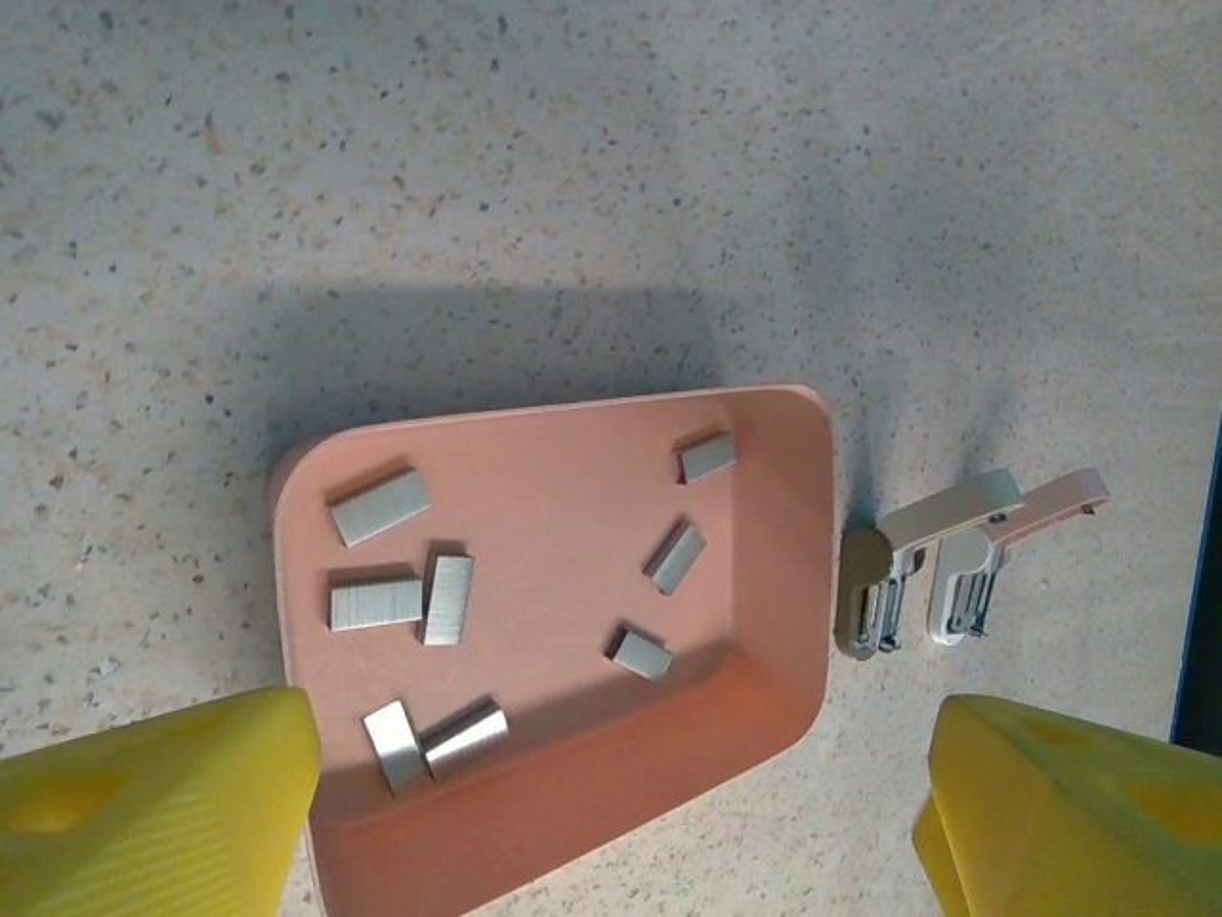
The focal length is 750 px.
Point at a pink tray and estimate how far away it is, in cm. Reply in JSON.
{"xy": [631, 765], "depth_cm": 25.2}
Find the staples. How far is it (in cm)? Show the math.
Position in the image: (379, 509)
Endpoints: (336, 528), (423, 485)
Apparent size = √((423 − 336)² + (528 − 485)²) = 97 px
True size ≈ 2.6 cm
Depth = focal length × true size ÷ apparent size = 750 × 2.6 ÷ 97 = 20.1 cm
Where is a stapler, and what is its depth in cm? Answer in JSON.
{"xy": [900, 575], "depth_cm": 33.2}
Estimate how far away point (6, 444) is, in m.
0.161
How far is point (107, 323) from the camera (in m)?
0.168
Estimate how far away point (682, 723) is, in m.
0.275
